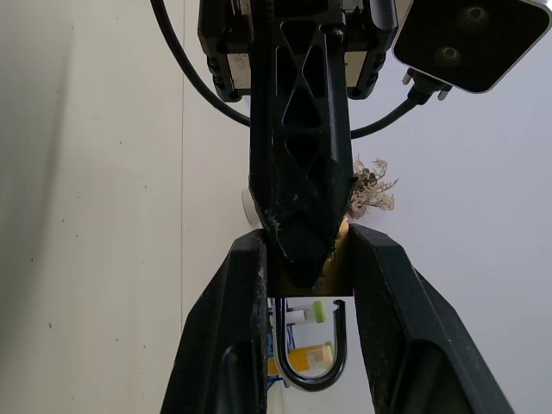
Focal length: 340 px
Comparing point column 391, row 219 and the shackle at column 310, row 348, the smaller distance from the camera belongs to the shackle at column 310, row 348.
Along the viewing axis, point column 251, row 46 lies beyond point column 401, row 291 by 1.3 inches.
From the viewpoint of this photo, point column 199, row 348 is 2.4 inches away.
Seen from the camera, point column 251, row 35 lies at a depth of 4.1 inches.
